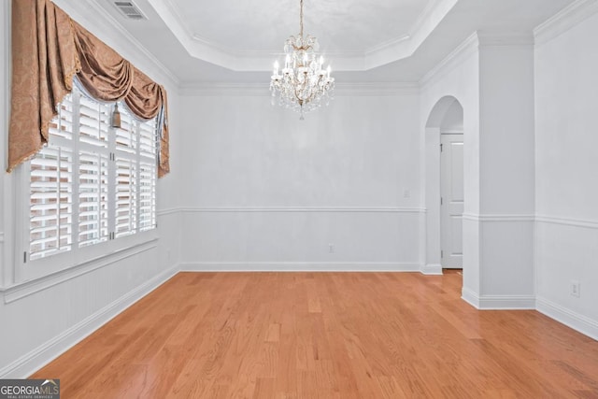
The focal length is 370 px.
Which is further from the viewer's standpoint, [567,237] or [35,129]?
[567,237]

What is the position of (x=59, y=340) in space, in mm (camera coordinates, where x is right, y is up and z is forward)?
(-1892, -1114, 2898)

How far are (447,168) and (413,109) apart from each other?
1132mm

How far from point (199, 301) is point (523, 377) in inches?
129

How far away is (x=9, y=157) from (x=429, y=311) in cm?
395

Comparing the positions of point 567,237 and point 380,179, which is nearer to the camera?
point 567,237

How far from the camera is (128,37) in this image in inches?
159

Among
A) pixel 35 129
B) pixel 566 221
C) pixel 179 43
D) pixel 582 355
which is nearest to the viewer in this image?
pixel 35 129

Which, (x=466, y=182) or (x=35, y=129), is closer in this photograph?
(x=35, y=129)

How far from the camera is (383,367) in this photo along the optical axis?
2.70m

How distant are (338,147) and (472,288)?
288 centimetres

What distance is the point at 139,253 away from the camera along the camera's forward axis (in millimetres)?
4461

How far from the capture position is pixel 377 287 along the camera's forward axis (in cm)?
501

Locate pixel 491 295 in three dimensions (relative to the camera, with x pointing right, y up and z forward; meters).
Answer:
(2.15, -1.07, 4.09)

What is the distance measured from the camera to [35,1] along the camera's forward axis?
2.46m

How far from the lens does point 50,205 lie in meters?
2.76

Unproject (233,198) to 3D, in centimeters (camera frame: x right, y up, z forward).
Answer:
(-107, 2, 599)

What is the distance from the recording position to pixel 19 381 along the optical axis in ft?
7.89

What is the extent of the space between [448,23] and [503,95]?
3.33 feet

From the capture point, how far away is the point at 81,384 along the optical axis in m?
2.46

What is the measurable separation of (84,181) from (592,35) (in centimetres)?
469

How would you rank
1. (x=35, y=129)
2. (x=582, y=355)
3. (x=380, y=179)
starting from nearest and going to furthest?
(x=35, y=129), (x=582, y=355), (x=380, y=179)

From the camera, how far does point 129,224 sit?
414cm
